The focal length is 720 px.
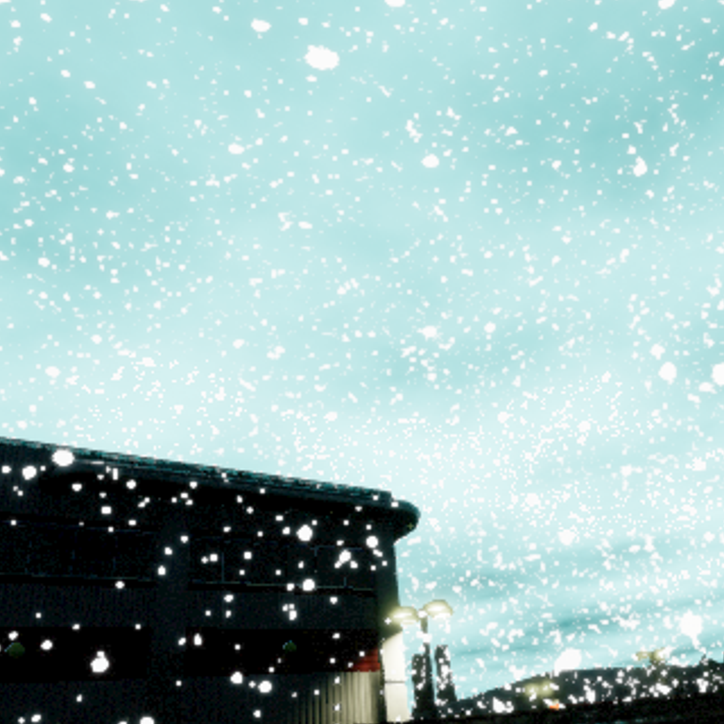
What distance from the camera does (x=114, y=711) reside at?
22.0 metres

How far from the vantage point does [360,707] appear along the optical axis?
25.3 meters

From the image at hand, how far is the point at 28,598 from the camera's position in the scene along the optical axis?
74.1 ft

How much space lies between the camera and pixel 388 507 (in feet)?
93.0

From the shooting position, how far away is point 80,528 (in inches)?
955

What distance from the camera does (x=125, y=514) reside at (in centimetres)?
2506

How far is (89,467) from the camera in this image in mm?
23998

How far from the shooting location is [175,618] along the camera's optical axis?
23861mm

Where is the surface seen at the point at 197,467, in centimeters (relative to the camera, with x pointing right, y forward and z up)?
(-538, 2688, -381)

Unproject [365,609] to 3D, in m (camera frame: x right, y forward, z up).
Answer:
(0.40, 27.29, -9.40)

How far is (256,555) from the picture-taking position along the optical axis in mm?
26554
